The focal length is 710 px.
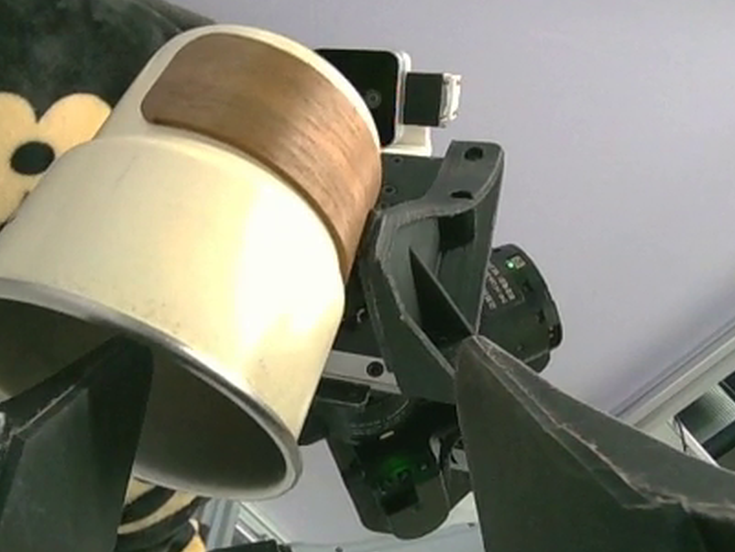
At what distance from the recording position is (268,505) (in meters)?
0.818

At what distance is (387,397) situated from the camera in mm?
310

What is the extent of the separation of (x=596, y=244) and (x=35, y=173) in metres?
0.548

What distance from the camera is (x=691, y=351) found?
0.796m

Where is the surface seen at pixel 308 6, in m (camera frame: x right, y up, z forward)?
(-0.056, 0.253, 0.662)

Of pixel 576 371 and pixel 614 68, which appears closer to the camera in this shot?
pixel 614 68

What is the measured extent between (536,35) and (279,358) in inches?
24.78

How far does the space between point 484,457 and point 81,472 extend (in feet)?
0.220

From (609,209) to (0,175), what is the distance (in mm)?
568

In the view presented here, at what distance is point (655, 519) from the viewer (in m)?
0.065

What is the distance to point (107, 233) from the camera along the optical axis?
113mm

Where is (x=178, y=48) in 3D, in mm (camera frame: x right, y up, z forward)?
(-41, 49, 150)

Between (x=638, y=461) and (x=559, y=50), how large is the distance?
65.8 cm

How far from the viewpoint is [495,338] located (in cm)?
32.5

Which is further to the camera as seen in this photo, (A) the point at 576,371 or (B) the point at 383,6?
(A) the point at 576,371

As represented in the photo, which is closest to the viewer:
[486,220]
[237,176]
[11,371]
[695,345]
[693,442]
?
[237,176]

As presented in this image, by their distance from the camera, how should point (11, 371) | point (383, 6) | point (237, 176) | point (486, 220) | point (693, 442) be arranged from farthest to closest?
point (693, 442), point (383, 6), point (486, 220), point (11, 371), point (237, 176)

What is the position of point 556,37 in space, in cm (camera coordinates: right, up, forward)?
(17.6, 22.4, 67.8)

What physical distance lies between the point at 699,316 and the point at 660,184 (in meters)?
0.157

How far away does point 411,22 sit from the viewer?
670 mm

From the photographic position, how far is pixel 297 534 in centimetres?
83.0

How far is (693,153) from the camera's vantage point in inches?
28.41

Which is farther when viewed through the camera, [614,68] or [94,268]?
[614,68]
